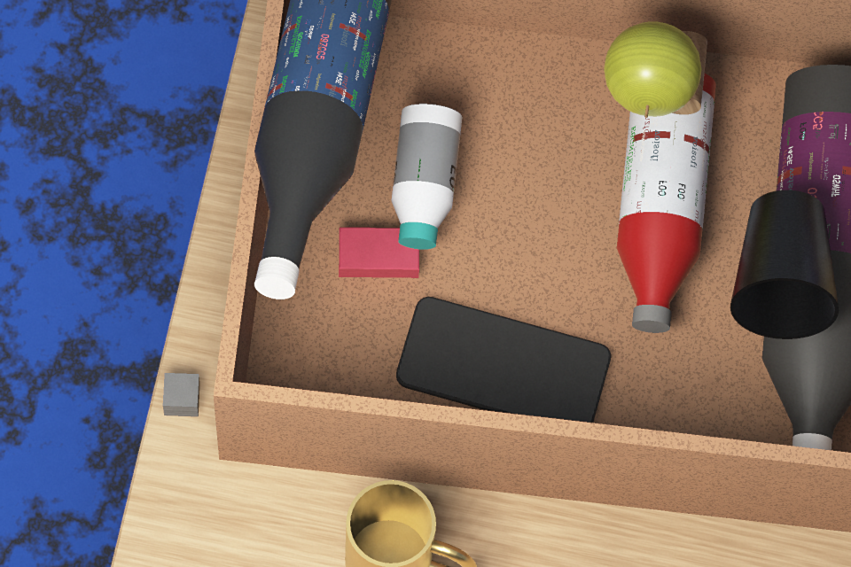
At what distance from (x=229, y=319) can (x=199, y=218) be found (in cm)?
22.3

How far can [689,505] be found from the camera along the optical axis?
2.828m

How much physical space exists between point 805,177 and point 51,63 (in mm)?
1321

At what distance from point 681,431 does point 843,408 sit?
132 millimetres

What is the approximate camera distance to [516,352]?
287.7 centimetres

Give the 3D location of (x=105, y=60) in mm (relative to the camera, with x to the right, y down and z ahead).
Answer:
(-347, -242, 3967)

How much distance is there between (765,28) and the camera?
291.5cm

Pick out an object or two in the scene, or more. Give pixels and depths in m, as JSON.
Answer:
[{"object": "cube", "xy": [181, 394], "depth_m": 2.842}]

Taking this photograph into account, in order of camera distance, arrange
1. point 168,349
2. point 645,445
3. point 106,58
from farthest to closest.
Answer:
point 106,58, point 168,349, point 645,445

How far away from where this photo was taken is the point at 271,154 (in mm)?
2706

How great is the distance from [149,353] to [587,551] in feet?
3.651

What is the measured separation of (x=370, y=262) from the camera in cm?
288.3

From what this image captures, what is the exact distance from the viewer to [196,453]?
9.366 ft

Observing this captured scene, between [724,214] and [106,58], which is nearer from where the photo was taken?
[724,214]

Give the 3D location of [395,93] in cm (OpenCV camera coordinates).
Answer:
(-2.4, -15.3, 295.4)

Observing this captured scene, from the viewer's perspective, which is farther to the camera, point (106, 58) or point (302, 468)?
point (106, 58)

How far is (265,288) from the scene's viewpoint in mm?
2674

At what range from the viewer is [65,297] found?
387.9cm
